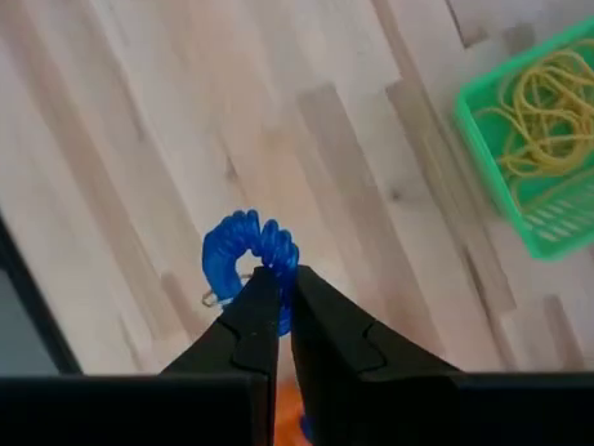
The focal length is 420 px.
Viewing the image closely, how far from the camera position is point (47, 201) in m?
0.325

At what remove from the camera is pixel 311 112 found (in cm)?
31.4

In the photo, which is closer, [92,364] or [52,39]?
[52,39]

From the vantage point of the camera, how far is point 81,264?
33.5 centimetres

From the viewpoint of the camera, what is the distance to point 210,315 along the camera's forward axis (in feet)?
1.125

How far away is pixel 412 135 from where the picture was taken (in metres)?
0.318

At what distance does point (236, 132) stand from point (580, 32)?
0.234m

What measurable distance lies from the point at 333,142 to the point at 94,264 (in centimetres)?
21.7

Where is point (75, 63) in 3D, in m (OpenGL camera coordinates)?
(-0.170, 0.122, -0.305)

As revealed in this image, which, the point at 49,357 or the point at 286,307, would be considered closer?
the point at 286,307

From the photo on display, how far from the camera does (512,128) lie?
11.83 inches

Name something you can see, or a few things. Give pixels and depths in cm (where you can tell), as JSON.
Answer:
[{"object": "small metal ring", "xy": [213, 299]}, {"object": "blue coil", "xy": [276, 250], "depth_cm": 11.7}]

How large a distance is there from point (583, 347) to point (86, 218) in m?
0.403

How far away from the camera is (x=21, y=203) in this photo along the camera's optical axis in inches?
12.78

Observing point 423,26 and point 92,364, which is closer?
point 423,26

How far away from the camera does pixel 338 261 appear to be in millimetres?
335

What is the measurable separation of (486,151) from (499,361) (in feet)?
0.604

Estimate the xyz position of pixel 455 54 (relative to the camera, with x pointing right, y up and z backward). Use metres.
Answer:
(0.110, 0.118, -0.307)
